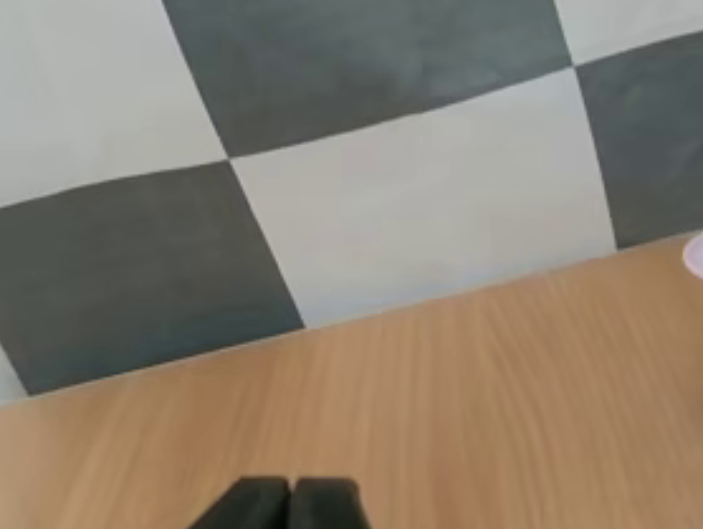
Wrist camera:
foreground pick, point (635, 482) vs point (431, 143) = point (635, 482)
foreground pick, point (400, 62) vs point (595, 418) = point (595, 418)
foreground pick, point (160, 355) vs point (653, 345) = point (653, 345)
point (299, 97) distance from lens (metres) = 0.425
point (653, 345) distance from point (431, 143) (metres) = 0.129
